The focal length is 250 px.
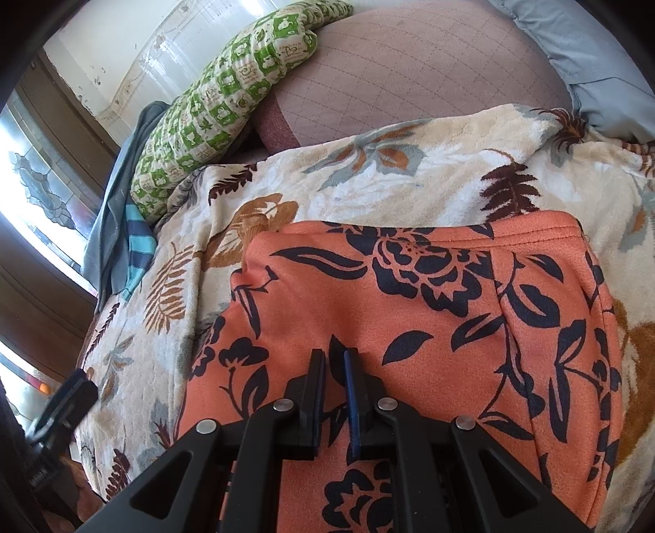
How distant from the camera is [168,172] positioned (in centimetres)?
37.3

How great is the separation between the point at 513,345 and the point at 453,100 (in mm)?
337

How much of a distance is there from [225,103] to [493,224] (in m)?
0.397

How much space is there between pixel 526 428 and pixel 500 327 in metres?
0.049

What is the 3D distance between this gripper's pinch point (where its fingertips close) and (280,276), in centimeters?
5.5

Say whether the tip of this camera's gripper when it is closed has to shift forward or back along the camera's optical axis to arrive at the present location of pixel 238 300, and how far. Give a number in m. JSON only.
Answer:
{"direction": "forward", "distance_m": 0.029}

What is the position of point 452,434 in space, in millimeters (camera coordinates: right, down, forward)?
(40, 48, 66)

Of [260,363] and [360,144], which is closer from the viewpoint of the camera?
[260,363]

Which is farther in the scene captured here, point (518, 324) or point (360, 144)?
point (360, 144)

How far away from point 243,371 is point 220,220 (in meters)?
0.268

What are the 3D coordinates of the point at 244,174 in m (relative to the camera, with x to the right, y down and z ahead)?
(-0.147, -0.191, 0.371)

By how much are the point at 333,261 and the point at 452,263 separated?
64mm

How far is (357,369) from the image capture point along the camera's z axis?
105 mm

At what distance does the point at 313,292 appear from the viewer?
135 millimetres

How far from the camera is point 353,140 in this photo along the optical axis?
272 millimetres

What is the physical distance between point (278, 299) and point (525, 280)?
13.1 cm

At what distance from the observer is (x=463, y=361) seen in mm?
96

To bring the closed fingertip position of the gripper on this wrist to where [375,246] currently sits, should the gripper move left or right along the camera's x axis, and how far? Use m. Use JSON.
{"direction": "right", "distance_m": 0.023}

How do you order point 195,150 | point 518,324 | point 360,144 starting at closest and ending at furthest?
point 518,324, point 360,144, point 195,150

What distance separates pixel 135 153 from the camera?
1.319ft

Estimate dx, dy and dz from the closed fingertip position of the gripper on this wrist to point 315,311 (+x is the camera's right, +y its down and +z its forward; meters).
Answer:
(-0.010, -0.024, 0.004)

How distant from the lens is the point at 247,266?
0.547ft

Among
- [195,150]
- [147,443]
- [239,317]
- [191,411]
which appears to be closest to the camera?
[191,411]

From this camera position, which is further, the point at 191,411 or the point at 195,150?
the point at 195,150

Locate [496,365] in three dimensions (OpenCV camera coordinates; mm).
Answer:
(73, 34, 90)

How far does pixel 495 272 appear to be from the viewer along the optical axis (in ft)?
0.344

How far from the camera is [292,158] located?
31.8 centimetres
